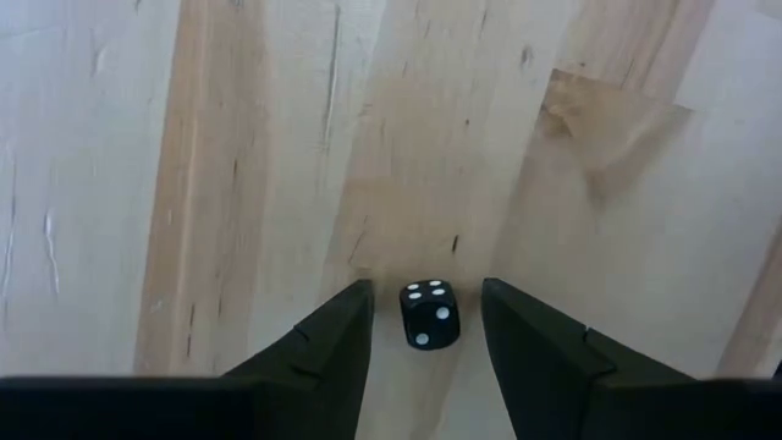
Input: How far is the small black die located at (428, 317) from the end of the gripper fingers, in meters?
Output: Distance is 0.007 meters.
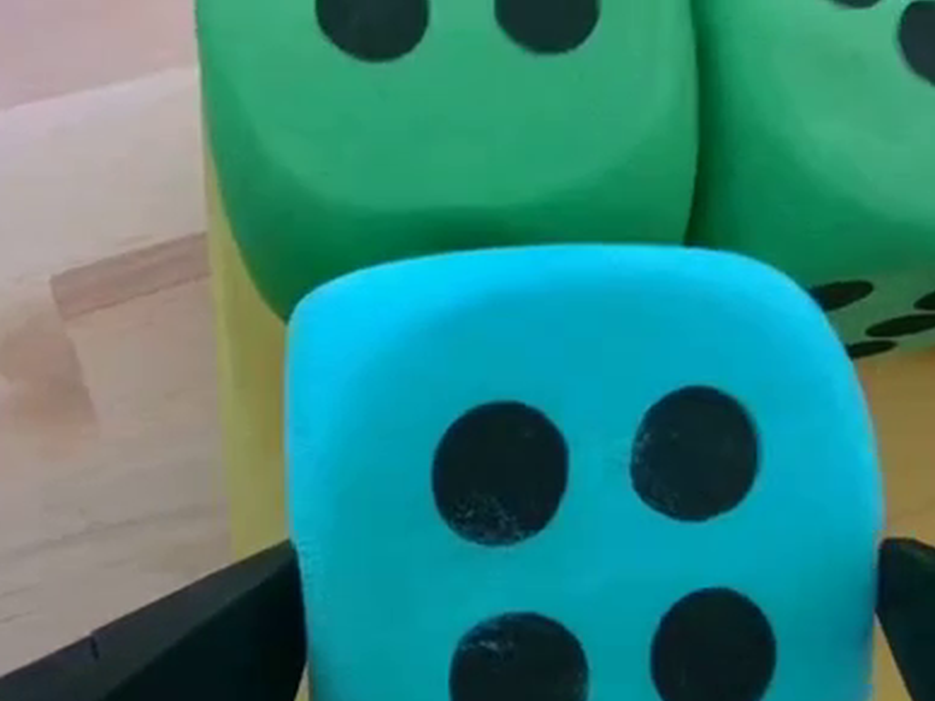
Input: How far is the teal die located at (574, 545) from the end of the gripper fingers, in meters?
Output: Distance is 0.016 meters.
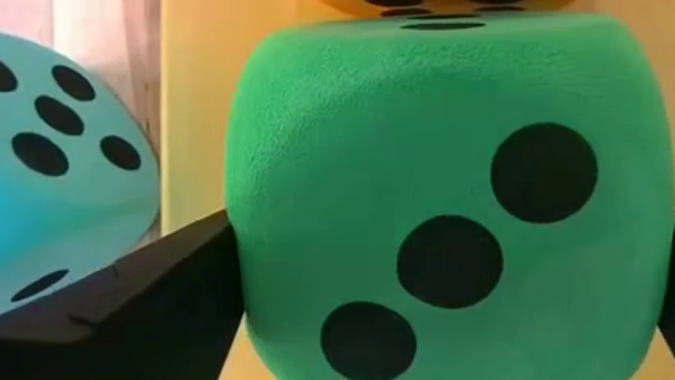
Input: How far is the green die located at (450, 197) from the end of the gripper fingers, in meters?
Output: Distance is 0.029 meters.
